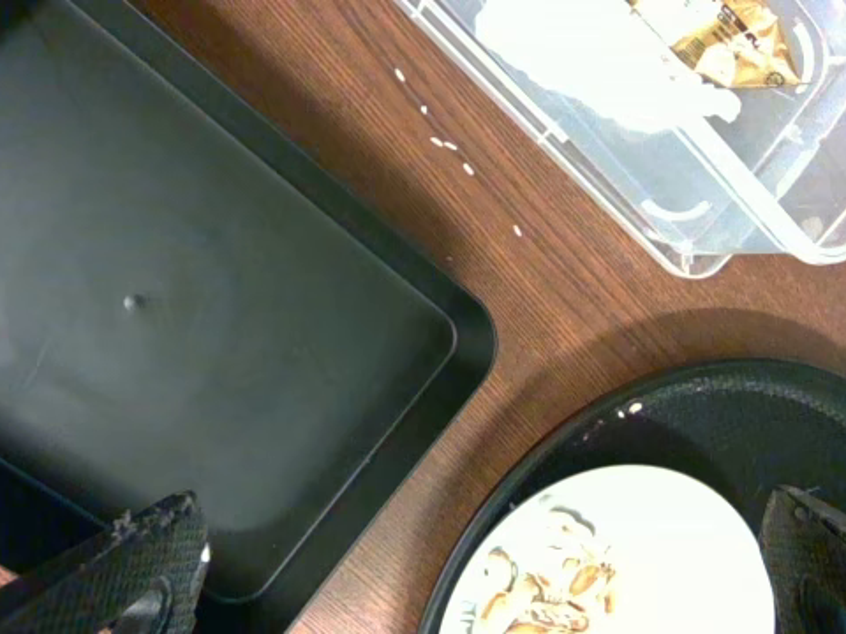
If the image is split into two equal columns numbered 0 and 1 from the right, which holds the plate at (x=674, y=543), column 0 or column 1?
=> Column 0
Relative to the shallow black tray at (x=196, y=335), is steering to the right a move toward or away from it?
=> Away from
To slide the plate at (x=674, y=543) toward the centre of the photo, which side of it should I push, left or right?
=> Right
